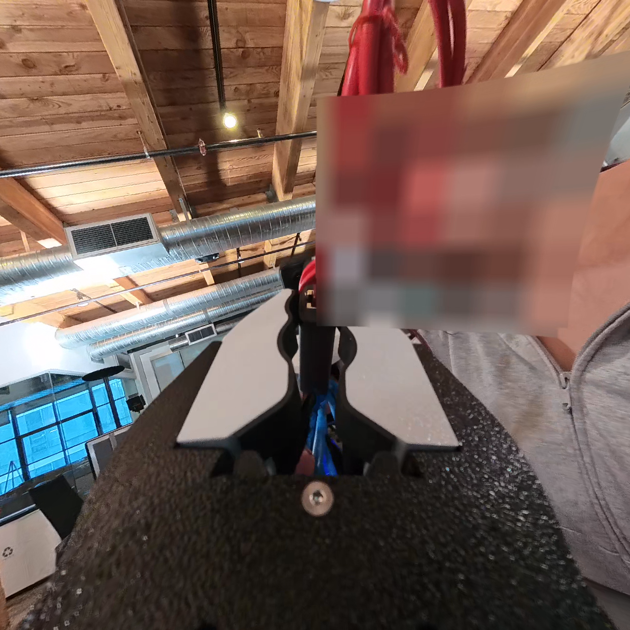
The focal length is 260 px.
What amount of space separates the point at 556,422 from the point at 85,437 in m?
6.69

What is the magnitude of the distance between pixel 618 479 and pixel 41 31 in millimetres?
2916

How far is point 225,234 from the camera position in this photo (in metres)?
2.80

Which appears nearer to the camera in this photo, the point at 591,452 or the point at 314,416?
the point at 314,416

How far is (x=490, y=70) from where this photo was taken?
293.9 cm

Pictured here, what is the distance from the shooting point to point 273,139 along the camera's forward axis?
7.171ft

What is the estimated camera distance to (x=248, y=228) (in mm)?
2880

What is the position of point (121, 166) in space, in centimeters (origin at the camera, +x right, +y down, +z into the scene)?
(-184.1, -141.7, 251.6)

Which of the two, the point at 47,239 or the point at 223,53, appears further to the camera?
the point at 47,239

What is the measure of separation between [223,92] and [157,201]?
151.3 centimetres

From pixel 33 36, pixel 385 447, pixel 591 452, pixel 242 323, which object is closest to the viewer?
pixel 385 447

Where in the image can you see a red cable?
(371,51)

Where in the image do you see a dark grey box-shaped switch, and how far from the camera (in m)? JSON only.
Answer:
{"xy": [315, 358], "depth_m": 0.130}

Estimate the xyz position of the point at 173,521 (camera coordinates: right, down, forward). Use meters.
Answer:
(-0.025, 0.036, 0.046)

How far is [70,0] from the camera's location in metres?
1.51

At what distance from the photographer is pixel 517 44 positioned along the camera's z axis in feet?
8.79

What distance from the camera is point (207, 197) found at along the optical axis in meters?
3.30

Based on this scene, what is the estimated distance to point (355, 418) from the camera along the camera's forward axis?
0.07 m

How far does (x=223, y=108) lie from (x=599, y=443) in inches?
119.87
